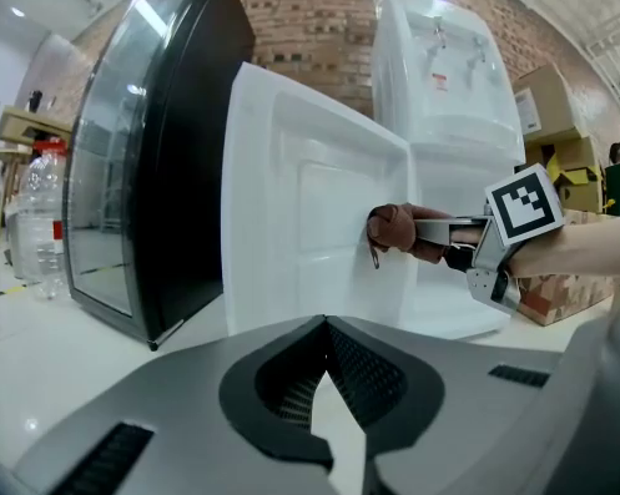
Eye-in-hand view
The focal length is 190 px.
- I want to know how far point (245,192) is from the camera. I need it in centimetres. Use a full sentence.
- Point (245,192) sits 13.9 centimeters from the camera.
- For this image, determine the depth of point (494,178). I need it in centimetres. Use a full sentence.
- The camera is separated from point (494,178) by 29.5 centimeters.
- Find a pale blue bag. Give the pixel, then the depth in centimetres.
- I'd need a view that shows the pale blue bag, and this one doesn't.
